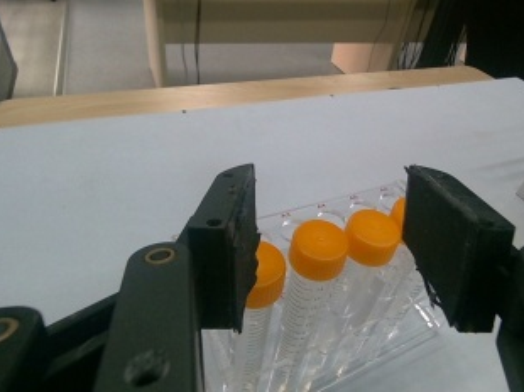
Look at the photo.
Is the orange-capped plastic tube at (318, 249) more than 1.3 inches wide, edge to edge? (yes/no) No.
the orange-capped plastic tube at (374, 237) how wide 0.8 inches.
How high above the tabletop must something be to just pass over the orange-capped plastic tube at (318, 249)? 4.8 inches.
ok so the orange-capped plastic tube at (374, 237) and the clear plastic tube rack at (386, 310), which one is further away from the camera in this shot The clear plastic tube rack.
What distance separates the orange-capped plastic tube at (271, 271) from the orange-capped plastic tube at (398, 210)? 2.4 inches.
